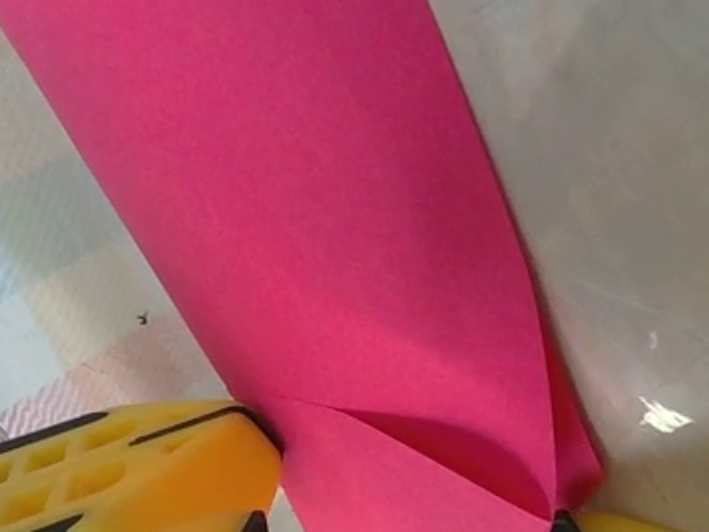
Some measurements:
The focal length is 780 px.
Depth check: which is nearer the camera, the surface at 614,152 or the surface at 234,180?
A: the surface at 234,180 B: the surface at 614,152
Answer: B: the surface at 614,152
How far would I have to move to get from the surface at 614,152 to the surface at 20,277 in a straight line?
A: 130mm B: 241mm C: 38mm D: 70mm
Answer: B: 241mm
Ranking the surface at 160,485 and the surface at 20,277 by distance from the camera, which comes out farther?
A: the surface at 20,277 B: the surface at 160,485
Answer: A: the surface at 20,277
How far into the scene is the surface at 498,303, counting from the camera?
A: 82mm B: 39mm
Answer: A: 82mm
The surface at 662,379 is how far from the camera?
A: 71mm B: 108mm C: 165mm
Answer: A: 71mm
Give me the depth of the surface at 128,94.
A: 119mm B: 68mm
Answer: A: 119mm
